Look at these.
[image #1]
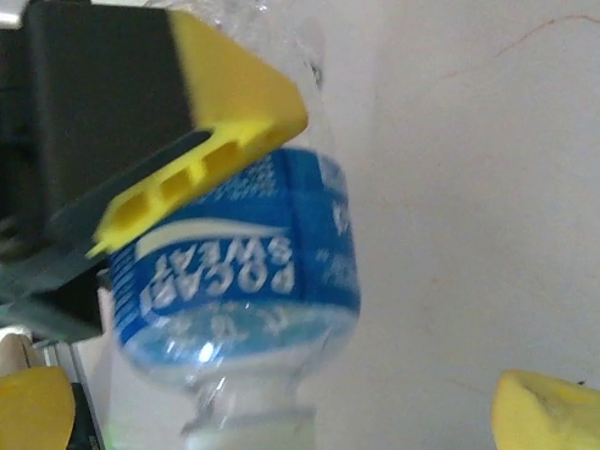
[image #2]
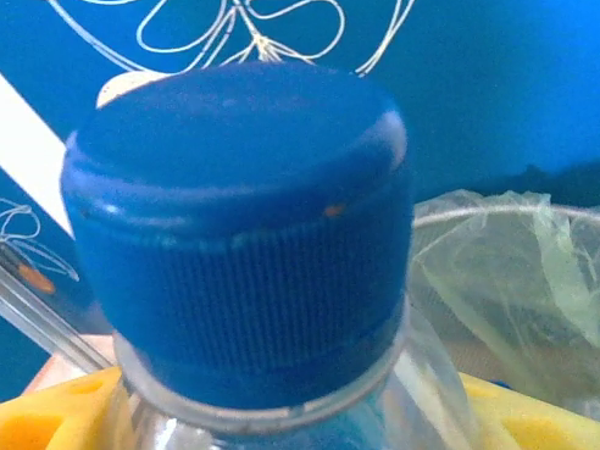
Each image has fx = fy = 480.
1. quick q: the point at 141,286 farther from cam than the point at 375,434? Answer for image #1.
no
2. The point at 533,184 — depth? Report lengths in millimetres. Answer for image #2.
271 millimeters
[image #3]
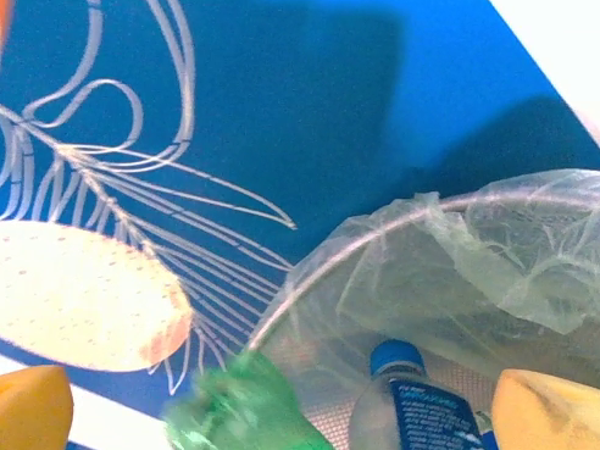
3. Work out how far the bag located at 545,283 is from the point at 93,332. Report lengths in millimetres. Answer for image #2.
669 millimeters
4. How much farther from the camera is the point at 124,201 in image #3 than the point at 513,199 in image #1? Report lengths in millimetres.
38 millimeters
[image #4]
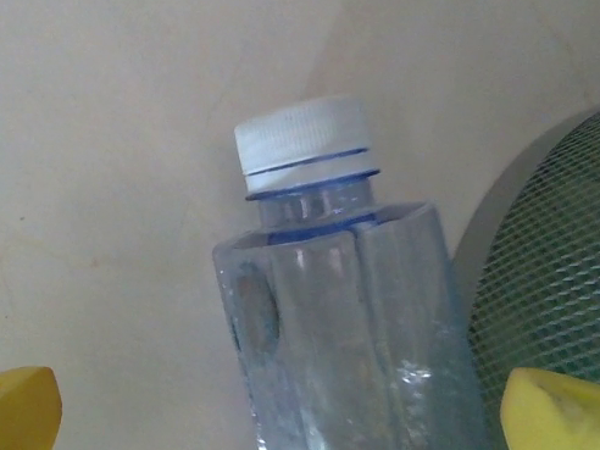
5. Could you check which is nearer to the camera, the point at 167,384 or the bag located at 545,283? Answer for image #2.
the point at 167,384
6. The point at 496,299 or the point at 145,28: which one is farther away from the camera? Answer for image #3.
the point at 496,299
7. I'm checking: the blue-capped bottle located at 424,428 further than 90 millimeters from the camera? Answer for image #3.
yes
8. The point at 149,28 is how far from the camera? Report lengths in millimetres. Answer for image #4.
130 millimeters
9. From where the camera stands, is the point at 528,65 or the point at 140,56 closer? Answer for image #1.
the point at 140,56
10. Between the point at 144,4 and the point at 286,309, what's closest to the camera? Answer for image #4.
the point at 286,309
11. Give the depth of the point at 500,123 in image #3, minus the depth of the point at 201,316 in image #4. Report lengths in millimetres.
72 millimeters
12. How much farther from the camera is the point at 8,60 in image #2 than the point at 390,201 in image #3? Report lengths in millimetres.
116 millimeters
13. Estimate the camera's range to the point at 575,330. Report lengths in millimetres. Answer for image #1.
180 millimeters
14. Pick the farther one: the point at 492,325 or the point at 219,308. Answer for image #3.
the point at 219,308
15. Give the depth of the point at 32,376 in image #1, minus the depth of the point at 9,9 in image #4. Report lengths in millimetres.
-35 millimeters
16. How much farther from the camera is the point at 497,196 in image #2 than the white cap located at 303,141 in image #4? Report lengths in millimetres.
168 millimeters
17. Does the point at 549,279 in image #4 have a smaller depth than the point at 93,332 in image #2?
yes
